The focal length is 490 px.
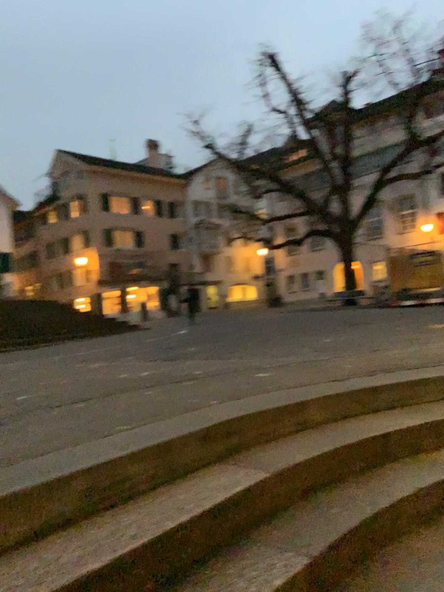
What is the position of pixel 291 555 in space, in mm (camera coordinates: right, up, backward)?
(236, -891, -1659)

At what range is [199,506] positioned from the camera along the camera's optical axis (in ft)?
5.49

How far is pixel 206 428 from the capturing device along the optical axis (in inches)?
84.1

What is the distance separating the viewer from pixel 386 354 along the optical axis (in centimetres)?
436

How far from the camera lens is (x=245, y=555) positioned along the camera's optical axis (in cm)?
166

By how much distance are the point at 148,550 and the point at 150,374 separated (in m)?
3.03

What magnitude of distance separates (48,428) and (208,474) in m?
0.88

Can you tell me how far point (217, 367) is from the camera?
4.60m

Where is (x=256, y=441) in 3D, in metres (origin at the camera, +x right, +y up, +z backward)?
(0.17, -0.74, -2.40)

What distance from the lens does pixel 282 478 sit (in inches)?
80.5

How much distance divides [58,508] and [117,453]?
29 cm

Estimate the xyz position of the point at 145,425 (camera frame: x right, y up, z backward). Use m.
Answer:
(-0.34, -0.61, -2.22)

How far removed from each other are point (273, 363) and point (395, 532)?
2666 mm

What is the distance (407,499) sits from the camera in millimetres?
2033

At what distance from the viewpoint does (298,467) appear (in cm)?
210

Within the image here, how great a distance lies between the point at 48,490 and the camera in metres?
1.57

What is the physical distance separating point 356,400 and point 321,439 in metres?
0.52
